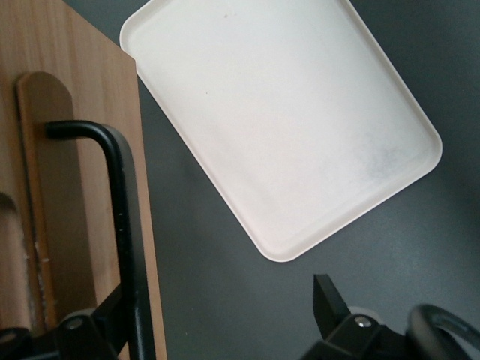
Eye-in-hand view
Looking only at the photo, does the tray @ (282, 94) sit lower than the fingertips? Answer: No.
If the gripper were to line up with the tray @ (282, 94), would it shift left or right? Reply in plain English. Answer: With the gripper as reference, the tray @ (282, 94) sits to the right.
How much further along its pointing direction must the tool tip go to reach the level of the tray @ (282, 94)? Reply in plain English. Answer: The gripper's remaining advance to be level with the tray @ (282, 94) is 236 millimetres.
